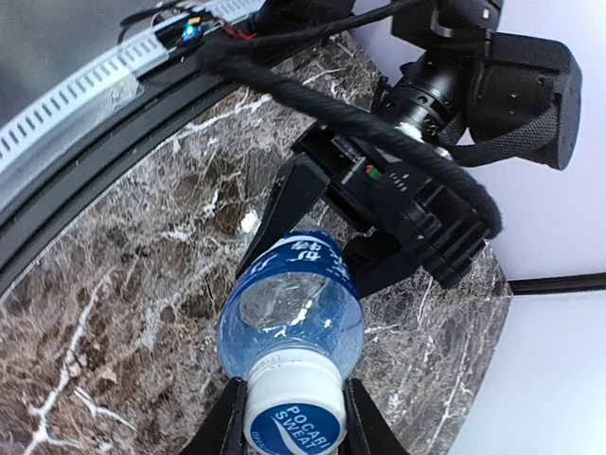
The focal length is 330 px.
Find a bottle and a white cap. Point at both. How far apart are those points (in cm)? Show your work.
Bottle: at (291, 329), depth ≈ 10.7 cm
White cap: at (295, 414), depth ≈ 7.3 cm
Difference in the image plane ≈ 1.3 cm
Depth difference = 10.7 − 7.3 = 3.4 cm
Straight-line distance = √(difference in the image plane² + depth difference²) = √(1.3² + 3.4²) = 3.6 cm
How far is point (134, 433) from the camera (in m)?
0.249
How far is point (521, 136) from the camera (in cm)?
13.2
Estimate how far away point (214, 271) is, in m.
0.319
